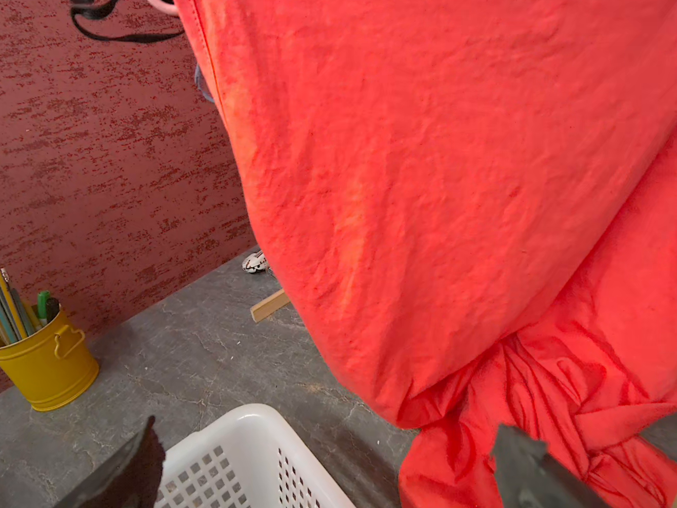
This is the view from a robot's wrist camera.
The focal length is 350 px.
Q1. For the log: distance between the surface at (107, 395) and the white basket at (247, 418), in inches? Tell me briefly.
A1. From the surface at (107, 395) to the white basket at (247, 418) it is 12.6 inches.

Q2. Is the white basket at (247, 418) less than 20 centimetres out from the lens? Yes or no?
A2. no

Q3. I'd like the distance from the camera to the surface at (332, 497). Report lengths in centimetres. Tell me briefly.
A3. Seen from the camera, the surface at (332, 497) lies at a depth of 24.0 centimetres.

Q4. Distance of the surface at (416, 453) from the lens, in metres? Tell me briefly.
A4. The depth of the surface at (416, 453) is 0.344 metres.

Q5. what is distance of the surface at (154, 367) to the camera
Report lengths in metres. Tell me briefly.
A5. In this image, the depth of the surface at (154, 367) is roughly 0.521 metres.

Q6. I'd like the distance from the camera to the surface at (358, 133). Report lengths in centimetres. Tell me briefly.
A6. The distance from the camera to the surface at (358, 133) is 19.4 centimetres.

